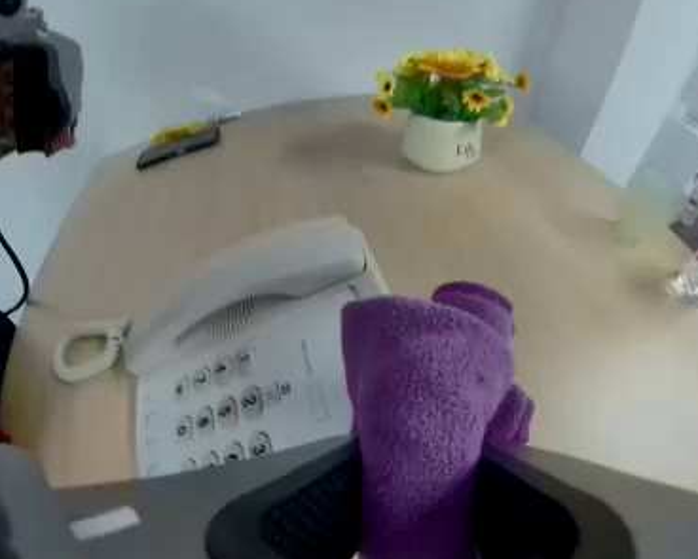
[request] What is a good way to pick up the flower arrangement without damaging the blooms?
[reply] Grip the pot gently, keeping it upright.
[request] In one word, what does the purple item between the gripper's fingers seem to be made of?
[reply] Fabric
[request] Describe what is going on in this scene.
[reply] A gripper is holding a folded purple cloth above a light wood-toned table. A white corded telephone sits on the table, with a white pot of yellow flowers and a dark, flat object farther back. Some blurry, clear items are at the right edge.
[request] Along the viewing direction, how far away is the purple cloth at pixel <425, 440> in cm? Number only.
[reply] 6.8
